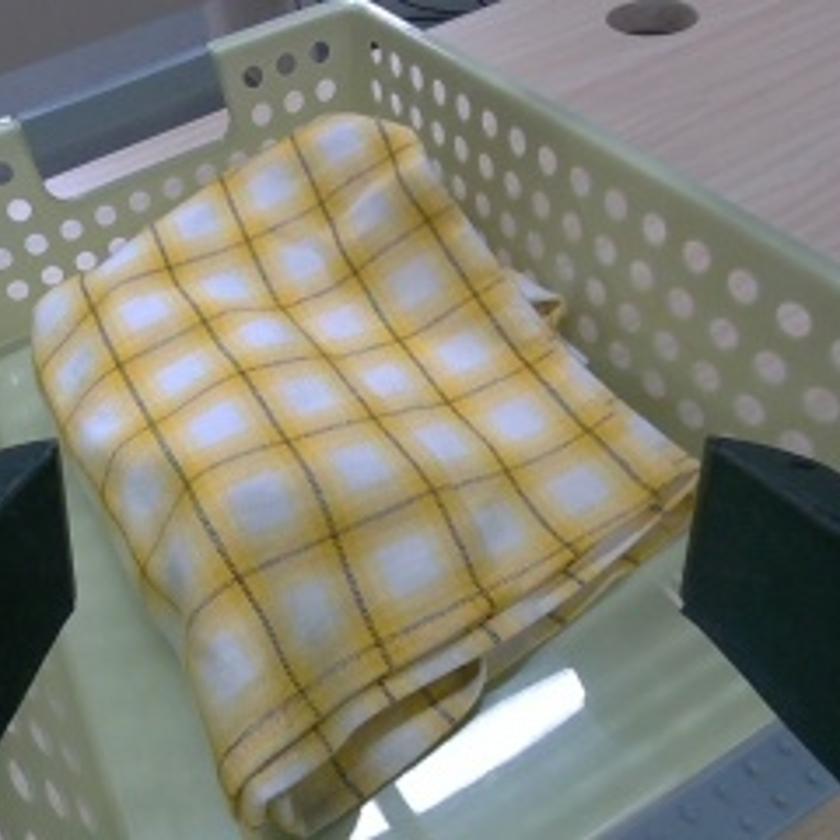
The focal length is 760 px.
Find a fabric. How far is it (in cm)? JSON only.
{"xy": [376, 477], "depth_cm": 20.1}
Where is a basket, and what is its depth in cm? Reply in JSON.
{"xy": [736, 337], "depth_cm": 19.5}
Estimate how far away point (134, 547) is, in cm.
20.5
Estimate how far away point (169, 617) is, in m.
0.195
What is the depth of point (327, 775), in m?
0.187
